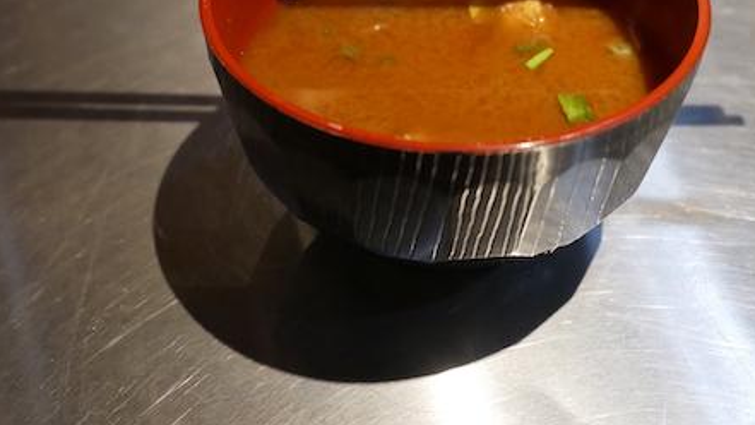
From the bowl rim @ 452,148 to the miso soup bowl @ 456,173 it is 0.7 centimeters.
